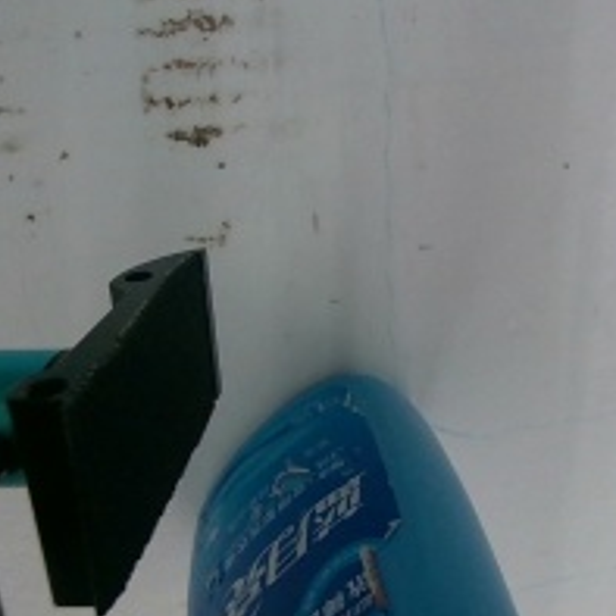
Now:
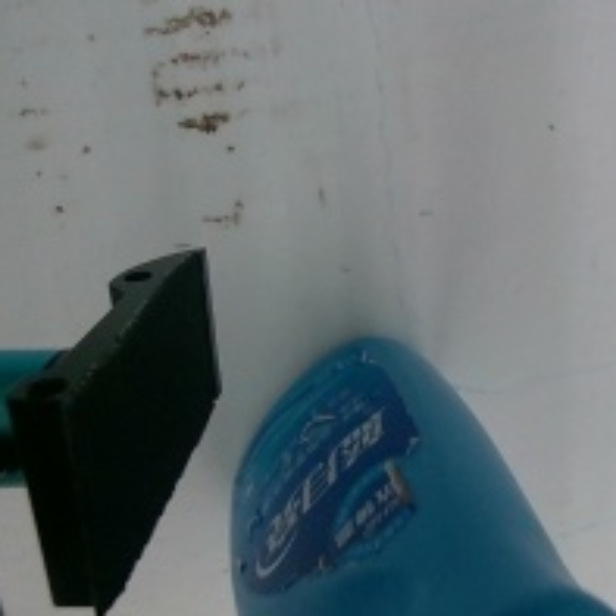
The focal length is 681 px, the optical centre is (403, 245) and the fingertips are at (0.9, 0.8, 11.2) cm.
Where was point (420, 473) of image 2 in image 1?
[397, 565]
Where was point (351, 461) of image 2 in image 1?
[324, 532]
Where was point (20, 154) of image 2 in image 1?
out of view
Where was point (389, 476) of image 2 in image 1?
[363, 566]
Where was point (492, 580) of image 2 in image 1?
out of view
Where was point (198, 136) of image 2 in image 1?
[187, 149]
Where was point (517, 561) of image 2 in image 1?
out of view
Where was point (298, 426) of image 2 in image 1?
[271, 473]
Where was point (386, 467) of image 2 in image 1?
[361, 552]
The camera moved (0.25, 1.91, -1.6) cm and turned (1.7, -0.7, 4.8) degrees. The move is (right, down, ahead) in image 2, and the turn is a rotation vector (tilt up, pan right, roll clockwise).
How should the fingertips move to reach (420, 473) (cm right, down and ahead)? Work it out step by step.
In image 1: (397, 565)
Lens distortion: small
With the camera's turn undone = (397, 565) rotated by (-1.7, 0.7, -4.8) degrees = (433, 589)
Shift in y = 589 - 473 = 116 px
Pixels from centre = 589 - 245 = 344 px
Depth = (focal length * move down - pixels from centre * move ahead) / shift = (681 * 1.91 - 344 * (-1.6)) / 116 = (1300.71 - (-550.4)) / 116 = 1851.11 / 116 = 16.0 cm
Right of the camera = (x - centre x) * depth / focal length = (420 - 403) * 16.0 / 681 = 0.4 cm
Down from the camera = (y - centre y) * depth / focal length = (473 - 245) * 16.0 / 681 = 5.4 cm
From the fingertips = (right, down, depth) - fingertips = (0.4, 5.4, 16.0) - (0.9, 0.8, 11.2) = (-0.5, 4.6, 4.8) cm
Is that point where the fingertips would close? no
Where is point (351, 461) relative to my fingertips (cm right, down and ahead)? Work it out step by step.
In image 1: (324, 532)
Lens distortion: small
With the camera's turn undone = (324, 532) rotated by (-1.7, 0.7, -4.8) degrees = (357, 561)
Shift in y = 561 - 461 = 100 px
Pixels from centre = 561 - 245 = 316 px
Depth = (focal length * move down - pixels from centre * move ahead) / shift = (681 * 1.91 - 316 * (-1.6)) / 100 = (1300.71 - (-505.6)) / 100 = 1806.31 / 100 = 18.1 cm
Right of the camera = (x - centre x) * depth / focal length = (351 - 403) * 18.1 / 681 = -1.4 cm
Down from the camera = (y - centre y) * depth / focal length = (461 - 245) * 18.1 / 681 = 5.7 cm
From the fingertips = (right, down, depth) - fingertips = (-1.4, 5.7, 18.1) - (0.9, 0.8, 11.2) = (-2.3, 4.9, 6.9) cm
Is that point where the fingertips would close? no
